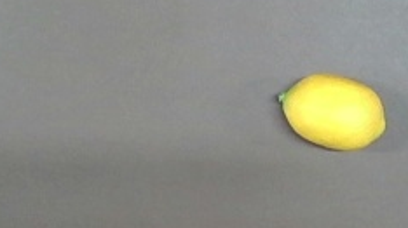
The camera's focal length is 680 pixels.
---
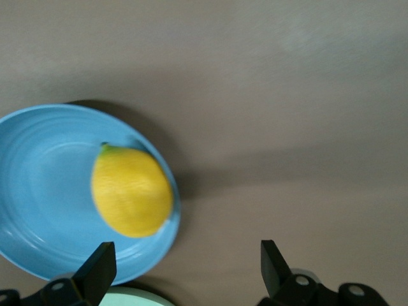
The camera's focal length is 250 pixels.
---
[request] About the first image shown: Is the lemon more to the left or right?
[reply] Right.
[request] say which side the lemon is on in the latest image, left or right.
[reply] Left.
